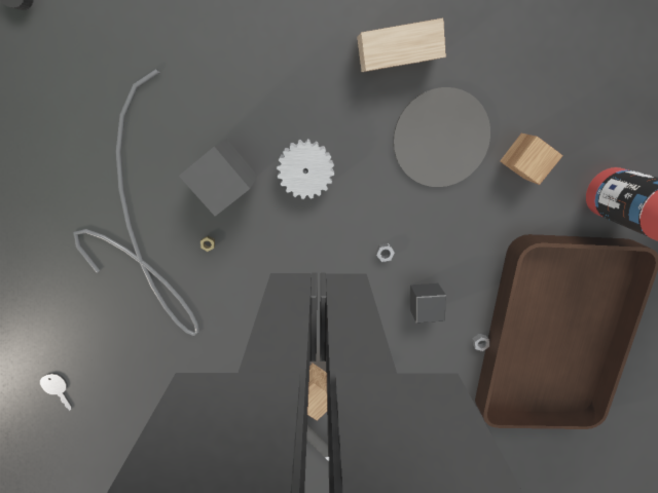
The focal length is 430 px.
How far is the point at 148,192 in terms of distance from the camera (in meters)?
0.422

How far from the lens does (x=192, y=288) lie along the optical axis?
0.459 m

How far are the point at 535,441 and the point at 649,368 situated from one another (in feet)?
0.532

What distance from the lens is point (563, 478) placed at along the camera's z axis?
0.577 meters

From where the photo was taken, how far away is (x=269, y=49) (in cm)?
38.3

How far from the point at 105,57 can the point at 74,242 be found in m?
0.182

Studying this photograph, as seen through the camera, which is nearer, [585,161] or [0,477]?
[585,161]

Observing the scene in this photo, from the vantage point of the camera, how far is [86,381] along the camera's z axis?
49.2cm

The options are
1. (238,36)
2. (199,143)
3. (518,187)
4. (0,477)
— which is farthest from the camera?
(0,477)

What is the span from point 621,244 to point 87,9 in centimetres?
54.3

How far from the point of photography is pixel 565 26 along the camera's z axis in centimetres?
38.8

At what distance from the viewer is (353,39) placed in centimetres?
38.4

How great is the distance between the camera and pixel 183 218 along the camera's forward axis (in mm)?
432

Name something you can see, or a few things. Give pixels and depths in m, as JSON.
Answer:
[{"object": "block", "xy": [401, 44], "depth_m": 0.357}, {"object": "gear", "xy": [305, 178], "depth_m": 0.402}, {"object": "cube", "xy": [428, 302], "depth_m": 0.443}, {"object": "nut", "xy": [388, 256], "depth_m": 0.451}, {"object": "coaster", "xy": [441, 137], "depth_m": 0.412}]

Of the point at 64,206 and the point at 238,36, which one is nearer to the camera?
the point at 238,36

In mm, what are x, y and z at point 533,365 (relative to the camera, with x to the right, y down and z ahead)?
(239, 139, 508)

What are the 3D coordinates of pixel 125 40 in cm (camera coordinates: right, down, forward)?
(-17.6, -17.9, 37.6)

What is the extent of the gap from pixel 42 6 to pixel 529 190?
1.550 ft
